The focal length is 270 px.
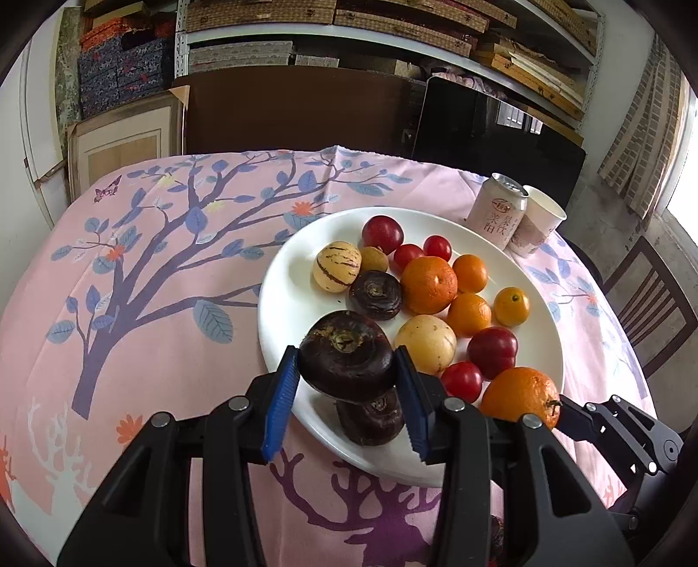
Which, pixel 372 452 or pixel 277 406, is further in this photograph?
pixel 372 452

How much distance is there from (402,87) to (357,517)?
43.55 inches

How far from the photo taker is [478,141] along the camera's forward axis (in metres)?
0.841

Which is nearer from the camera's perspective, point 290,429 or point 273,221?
point 290,429

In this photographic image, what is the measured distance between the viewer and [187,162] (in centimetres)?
35.0

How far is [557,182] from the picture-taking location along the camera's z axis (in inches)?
37.59

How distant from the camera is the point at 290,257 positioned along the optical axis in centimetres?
20.7

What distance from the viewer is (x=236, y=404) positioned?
7.6cm

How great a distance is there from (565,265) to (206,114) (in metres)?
1.125

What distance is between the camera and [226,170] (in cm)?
33.6

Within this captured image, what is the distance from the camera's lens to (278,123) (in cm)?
82.2

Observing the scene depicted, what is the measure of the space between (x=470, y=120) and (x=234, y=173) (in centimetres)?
89.4

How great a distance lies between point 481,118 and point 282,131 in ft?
2.455

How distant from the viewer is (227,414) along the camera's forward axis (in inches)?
2.80

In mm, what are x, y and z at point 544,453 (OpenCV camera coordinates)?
(58, 49, 51)

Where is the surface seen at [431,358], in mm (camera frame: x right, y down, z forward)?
(55, 46, 163)

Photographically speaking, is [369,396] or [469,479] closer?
[469,479]

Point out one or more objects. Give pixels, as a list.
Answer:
- window (685, 192)
